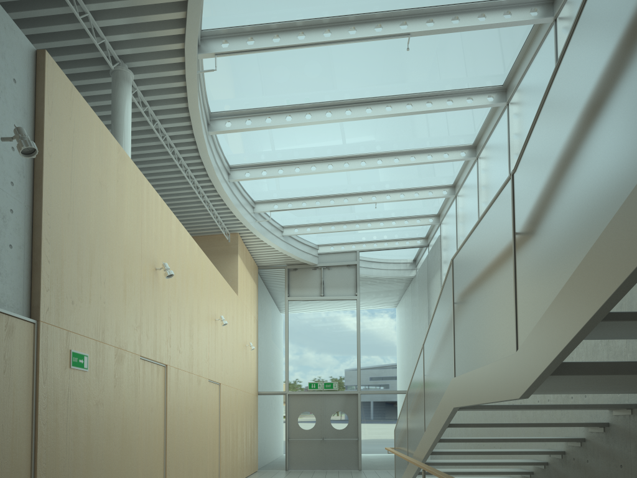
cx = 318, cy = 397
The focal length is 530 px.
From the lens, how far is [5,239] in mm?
3605

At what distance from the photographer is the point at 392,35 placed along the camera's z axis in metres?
6.16

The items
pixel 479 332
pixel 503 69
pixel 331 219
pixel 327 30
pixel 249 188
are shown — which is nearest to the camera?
pixel 479 332

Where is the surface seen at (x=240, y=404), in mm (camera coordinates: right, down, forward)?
(-1757, 171, 11893)

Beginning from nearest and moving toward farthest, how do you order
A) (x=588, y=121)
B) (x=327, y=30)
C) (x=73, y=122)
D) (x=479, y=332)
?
(x=588, y=121), (x=479, y=332), (x=73, y=122), (x=327, y=30)

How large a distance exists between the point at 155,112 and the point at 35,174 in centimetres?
366

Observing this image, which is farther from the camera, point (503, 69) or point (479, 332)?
point (503, 69)

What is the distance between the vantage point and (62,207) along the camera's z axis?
4215 millimetres

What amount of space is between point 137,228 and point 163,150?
2789 millimetres

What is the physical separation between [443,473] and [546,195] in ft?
8.24

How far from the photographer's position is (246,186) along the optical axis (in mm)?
10502

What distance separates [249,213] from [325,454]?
6607mm

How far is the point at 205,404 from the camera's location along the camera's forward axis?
28.7ft

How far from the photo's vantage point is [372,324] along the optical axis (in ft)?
47.8

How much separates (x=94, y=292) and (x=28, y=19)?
2965 millimetres

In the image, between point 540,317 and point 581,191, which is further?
point 540,317

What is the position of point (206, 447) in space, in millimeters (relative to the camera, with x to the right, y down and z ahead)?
(-1862, 827, 8766)

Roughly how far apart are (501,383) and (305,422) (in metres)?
11.6

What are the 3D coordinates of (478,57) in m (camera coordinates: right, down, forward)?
(2.13, -4.52, 7.04)

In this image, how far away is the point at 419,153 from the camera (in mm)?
9548

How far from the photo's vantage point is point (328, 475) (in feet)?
42.6

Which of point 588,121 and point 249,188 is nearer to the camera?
point 588,121

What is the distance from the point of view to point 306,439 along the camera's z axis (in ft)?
47.6
